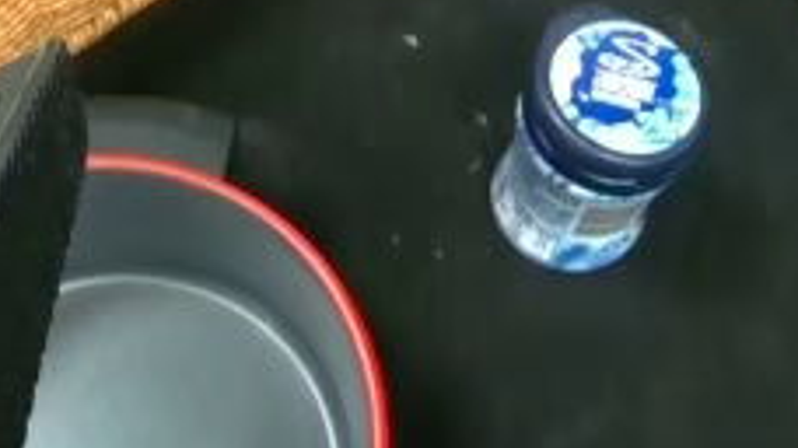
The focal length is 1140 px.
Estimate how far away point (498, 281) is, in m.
0.349
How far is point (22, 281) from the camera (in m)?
0.111
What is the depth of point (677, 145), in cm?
28.9
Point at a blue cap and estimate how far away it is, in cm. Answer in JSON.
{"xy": [614, 103], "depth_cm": 29.1}
